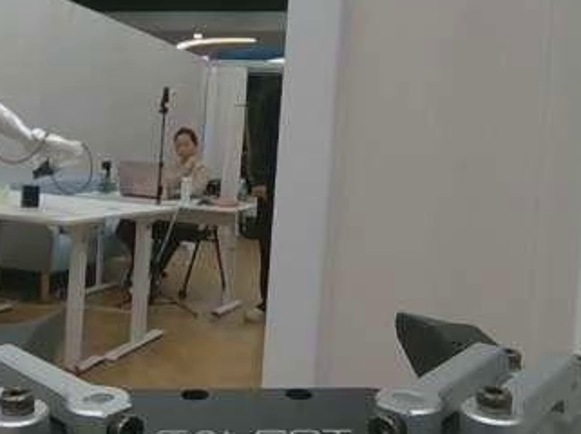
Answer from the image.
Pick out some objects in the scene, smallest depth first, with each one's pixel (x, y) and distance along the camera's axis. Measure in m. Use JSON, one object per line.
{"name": "small black box", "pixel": [29, 192], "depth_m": 3.299}
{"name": "white table", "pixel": [223, 217], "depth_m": 4.594}
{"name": "laptop", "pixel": [136, 178], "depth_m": 4.604}

